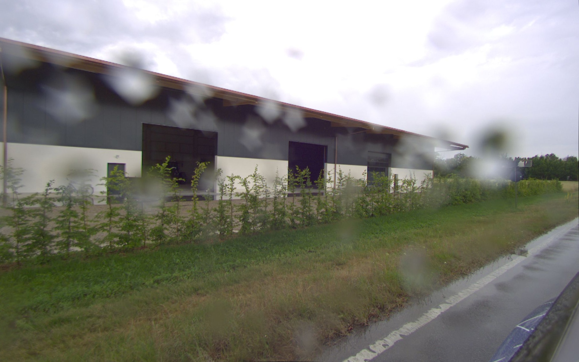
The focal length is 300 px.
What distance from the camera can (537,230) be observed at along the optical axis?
8351 mm

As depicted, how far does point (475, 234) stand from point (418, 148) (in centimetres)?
4447

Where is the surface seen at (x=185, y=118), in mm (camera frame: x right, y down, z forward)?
(-7856, -4441, 23515)

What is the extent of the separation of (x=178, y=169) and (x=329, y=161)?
2057 cm

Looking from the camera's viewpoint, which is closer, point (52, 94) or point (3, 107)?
point (3, 107)

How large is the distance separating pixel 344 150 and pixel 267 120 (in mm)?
11892

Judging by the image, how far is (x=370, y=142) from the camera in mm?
39851

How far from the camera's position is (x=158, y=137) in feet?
142

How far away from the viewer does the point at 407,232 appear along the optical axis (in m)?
9.30

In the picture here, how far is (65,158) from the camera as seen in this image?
18.6 metres

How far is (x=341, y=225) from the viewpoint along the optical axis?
9881 millimetres

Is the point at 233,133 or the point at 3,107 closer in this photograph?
the point at 3,107

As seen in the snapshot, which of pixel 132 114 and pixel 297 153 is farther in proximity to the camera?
pixel 297 153

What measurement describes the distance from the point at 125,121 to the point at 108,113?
42.6 inches

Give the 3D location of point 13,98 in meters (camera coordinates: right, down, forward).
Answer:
(-15.46, -4.30, 17.01)

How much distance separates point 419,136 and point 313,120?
17220mm

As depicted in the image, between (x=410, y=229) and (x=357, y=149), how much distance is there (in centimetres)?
2926

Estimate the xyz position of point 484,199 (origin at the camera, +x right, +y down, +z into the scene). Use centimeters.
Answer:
(1355, 146, 2041)

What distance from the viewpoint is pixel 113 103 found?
2022cm

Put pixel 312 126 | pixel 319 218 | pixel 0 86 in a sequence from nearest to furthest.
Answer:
1. pixel 319 218
2. pixel 0 86
3. pixel 312 126

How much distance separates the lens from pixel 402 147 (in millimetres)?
45240

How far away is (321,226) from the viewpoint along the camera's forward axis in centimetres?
942

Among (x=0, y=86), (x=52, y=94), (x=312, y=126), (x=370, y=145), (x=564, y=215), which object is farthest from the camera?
(x=370, y=145)
